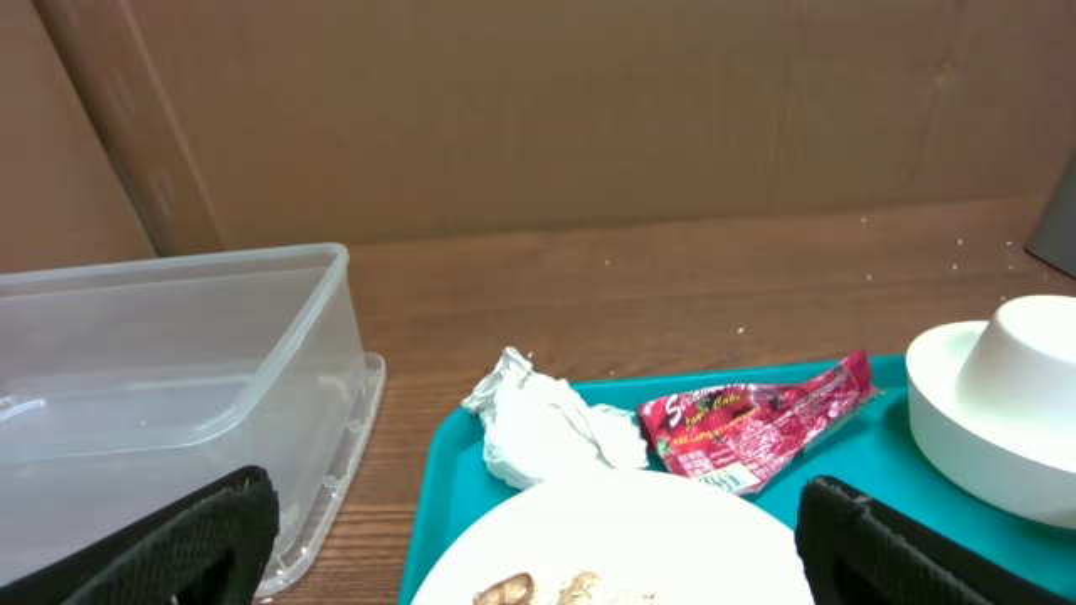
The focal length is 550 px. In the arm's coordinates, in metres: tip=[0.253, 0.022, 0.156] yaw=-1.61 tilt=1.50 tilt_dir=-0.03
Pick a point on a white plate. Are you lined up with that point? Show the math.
White plate: at (648, 528)
Where the gripper would land, going straight down: below the image
Gap right in the image ≈ 0.040 m
Gap up in the image ≈ 0.104 m
Image right, in the arm's axes = (cos(yaw), sin(yaw)) = (cos(-1.61), sin(-1.61)) = (-0.039, -0.999)
Image up, in the arm's axes = (-sin(yaw), cos(yaw)) = (0.999, -0.039)
Move = gap right × image right + gap up × image up = 0.040 × (-0.039, -0.999) + 0.104 × (0.999, -0.039) = (0.102, -0.044) m
Goal = tip + move = (0.253, 0.022) + (0.102, -0.044) = (0.355, -0.022) m
Length of the move = √(0.102² + (-0.044)²) = 0.111 m
Lined up (within 0.02 m)? 0.111 ≥ 0.02, so no
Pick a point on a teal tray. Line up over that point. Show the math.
Teal tray: at (868, 454)
Where the gripper would land, going straight down: below the image
Gap right in the image ≈ 0.169 m
Gap up in the image ≈ 0.152 m
Image right, in the arm's axes = (cos(yaw), sin(yaw)) = (cos(-1.61), sin(-1.61)) = (-0.039, -0.999)
Image up, in the arm's axes = (-sin(yaw), cos(yaw)) = (0.999, -0.039)
Move = gap right × image right + gap up × image up = 0.169 × (-0.039, -0.999) + 0.152 × (0.999, -0.039) = (0.145, -0.175) m
Goal = tip + move = (0.253, 0.022) + (0.145, -0.175) = (0.398, -0.153) m
Length of the move = √(0.145² + (-0.175)²) = 0.227 m
Lined up before the move (within 0.02 m)? 0.227 ≥ 0.02, so no
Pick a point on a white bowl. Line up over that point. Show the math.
White bowl: at (992, 368)
Where the gripper would land, going straight down: below the image
Gap right in the image ≈ 0.207 m
Gap up in the image ≈ 0.139 m
Image right, in the arm's axes = (cos(yaw), sin(yaw)) = (cos(-1.61), sin(-1.61)) = (-0.039, -0.999)
Image up, in the arm's axes = (-sin(yaw), cos(yaw)) = (0.999, -0.039)
Move = gap right × image right + gap up × image up = 0.207 × (-0.039, -0.999) + 0.139 × (0.999, -0.039) = (0.131, -0.212) m
Goal = tip + move = (0.253, 0.022) + (0.131, -0.212) = (0.384, -0.190) m
Length of the move = √(0.131² + (-0.212)²) = 0.249 m
Lined up before the move (within 0.02 m)? 0.249 ≥ 0.02, so no
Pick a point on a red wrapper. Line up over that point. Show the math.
Red wrapper: at (727, 431)
Where the gripper would land, going straight down: below the image
Gap right in the image ≈ 0.093 m
Gap up in the image ≈ 0.162 m
Image right, in the arm's axes = (cos(yaw), sin(yaw)) = (cos(-1.61), sin(-1.61)) = (-0.039, -0.999)
Image up, in the arm's axes = (-sin(yaw), cos(yaw)) = (0.999, -0.039)
Move = gap right × image right + gap up × image up = 0.093 × (-0.039, -0.999) + 0.162 × (0.999, -0.039) = (0.158, -0.099) m
Goal = tip + move = (0.253, 0.022) + (0.158, -0.099) = (0.411, -0.077) m
Length of the move = √(0.158² + (-0.099)²) = 0.186 m
Lined up before the move (within 0.02 m)? 0.186 ≥ 0.02, so no
